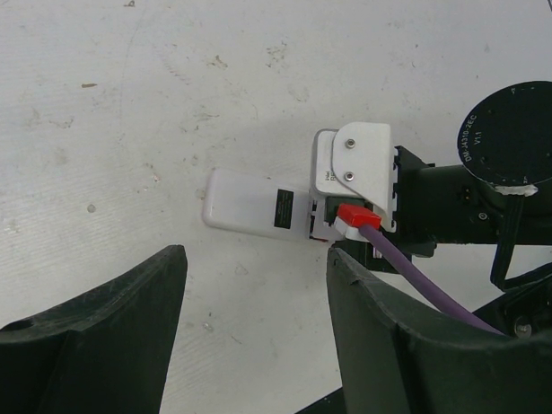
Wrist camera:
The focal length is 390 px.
The 3D distance between the spot at 270,362 and the spot at 357,188 comes to 21.9 cm.
The spot at 63,397 appears at a camera distance of 6.2 cm.
The spot at 400,152 has a depth from the camera of 27.6 cm.
In terms of distance to the camera, between the spot at 306,120 and the spot at 270,362 the larger belongs to the spot at 306,120.
Between the spot at 306,120 and the spot at 63,397, the distance is 38.6 cm.
A straight line from the spot at 400,152 to the spot at 208,79 would be 20.9 cm long.
